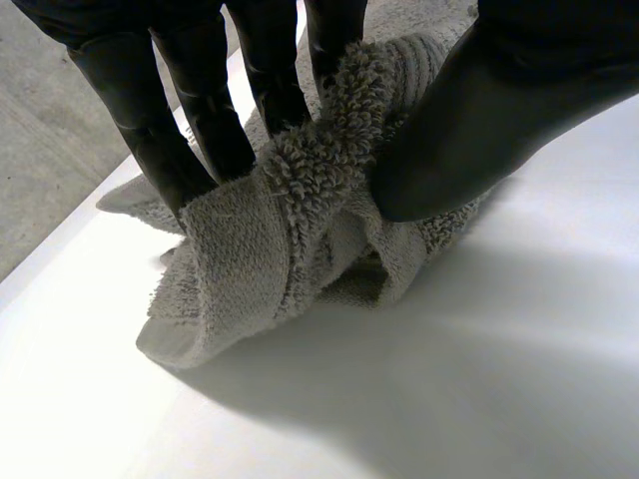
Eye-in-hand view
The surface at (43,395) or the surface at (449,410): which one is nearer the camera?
The surface at (449,410)
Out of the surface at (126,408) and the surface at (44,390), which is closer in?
The surface at (126,408)
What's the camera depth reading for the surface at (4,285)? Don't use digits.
Fifty-one centimetres
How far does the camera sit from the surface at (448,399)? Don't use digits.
Thirteen centimetres
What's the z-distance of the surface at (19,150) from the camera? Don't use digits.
Fifty-five centimetres
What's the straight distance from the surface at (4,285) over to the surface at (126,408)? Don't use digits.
Forty-six centimetres
